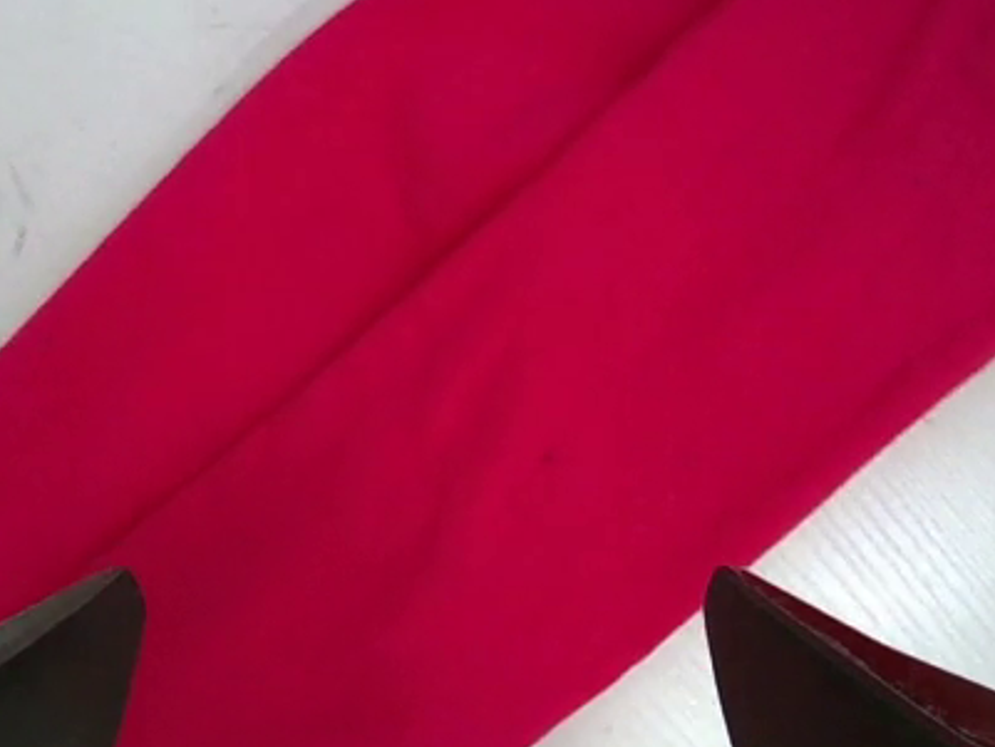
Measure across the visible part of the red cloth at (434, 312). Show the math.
Physical span ≈ 19.8 cm
Opposite edges: (250, 97), (690, 612)
Span in pixels = √((690 − 250)² + (612 − 97)²) = 677 px
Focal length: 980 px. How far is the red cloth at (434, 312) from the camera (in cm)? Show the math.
Depth = focal length × physical span ÷ span in pixels = 980 × 19.8 ÷ 677 = 28.7 cm
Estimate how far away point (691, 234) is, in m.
0.285
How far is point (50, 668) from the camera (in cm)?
11.6
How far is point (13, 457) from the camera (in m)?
0.283
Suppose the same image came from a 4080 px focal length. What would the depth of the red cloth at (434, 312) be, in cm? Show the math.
Depth = focal length × physical span ÷ span in pixels = 4080 × 19.8 ÷ 677 = 119.3 cm
